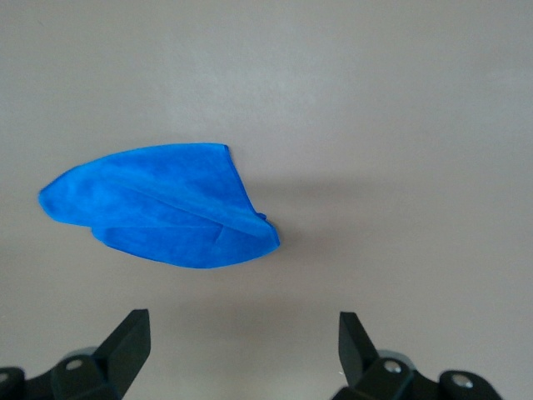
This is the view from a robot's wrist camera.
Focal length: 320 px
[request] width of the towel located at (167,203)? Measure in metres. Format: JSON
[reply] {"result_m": 0.172}
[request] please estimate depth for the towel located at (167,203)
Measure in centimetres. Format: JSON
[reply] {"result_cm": 46.3}
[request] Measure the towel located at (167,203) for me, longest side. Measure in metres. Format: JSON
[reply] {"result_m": 0.305}
